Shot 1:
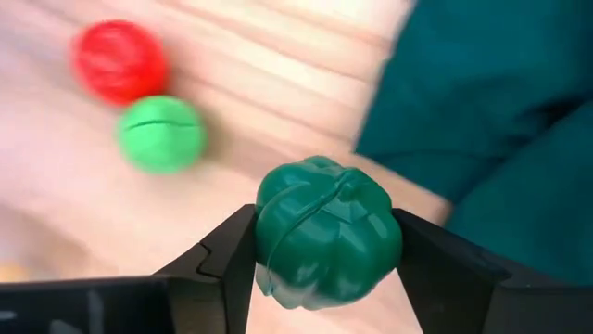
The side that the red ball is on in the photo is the left.
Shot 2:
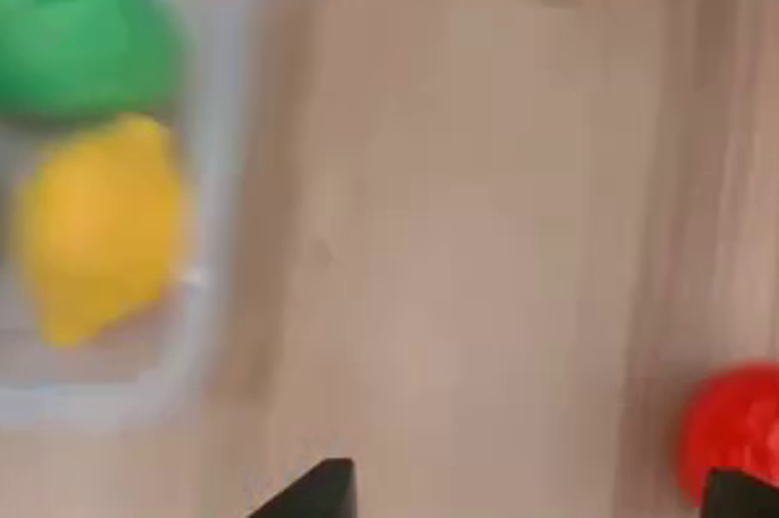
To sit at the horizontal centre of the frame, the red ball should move left.
